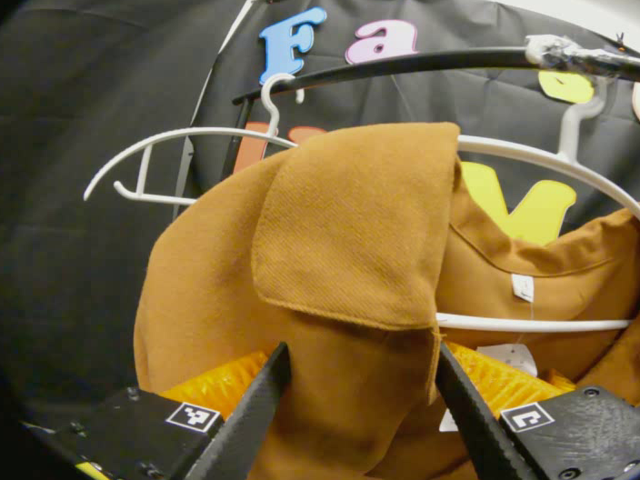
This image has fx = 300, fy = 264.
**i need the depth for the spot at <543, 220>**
Roughly 19.5 in from the viewpoint.

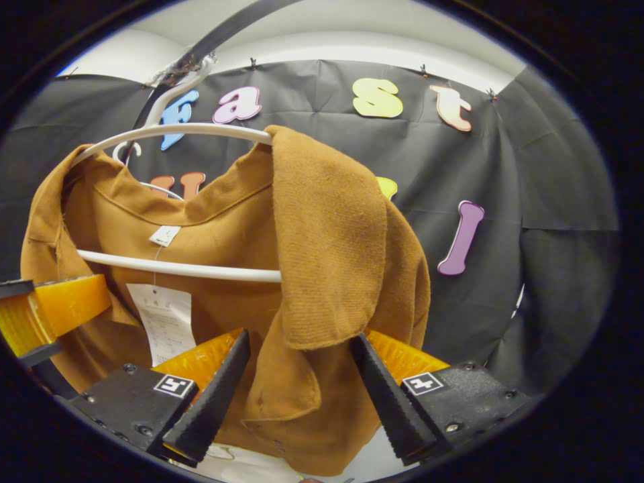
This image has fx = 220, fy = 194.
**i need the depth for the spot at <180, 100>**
Roughly 24.1 in from the viewpoint.

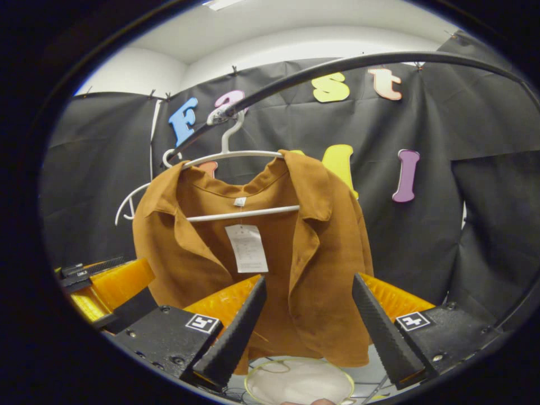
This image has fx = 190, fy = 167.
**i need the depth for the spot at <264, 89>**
Roughly 7.6 in from the viewpoint.

